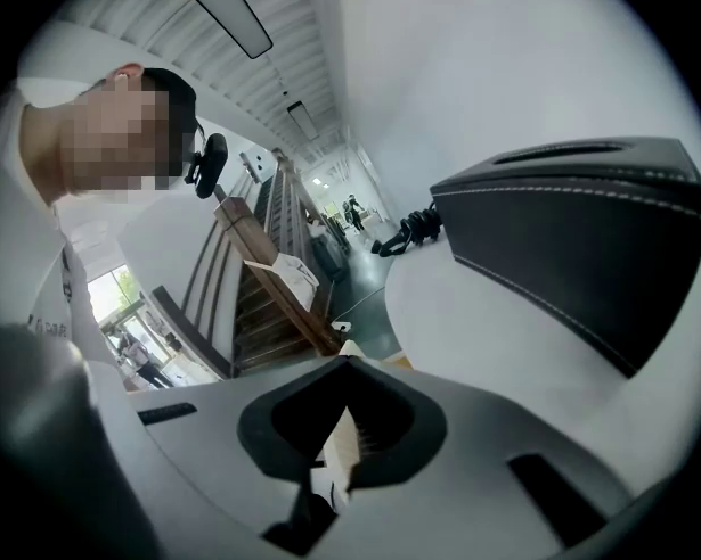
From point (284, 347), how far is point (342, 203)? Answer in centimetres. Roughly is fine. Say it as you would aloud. three hundred ninety-five centimetres
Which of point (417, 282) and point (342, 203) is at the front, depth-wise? point (417, 282)
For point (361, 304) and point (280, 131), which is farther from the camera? point (280, 131)
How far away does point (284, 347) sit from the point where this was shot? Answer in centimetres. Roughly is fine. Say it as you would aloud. one hundred fifty-five centimetres
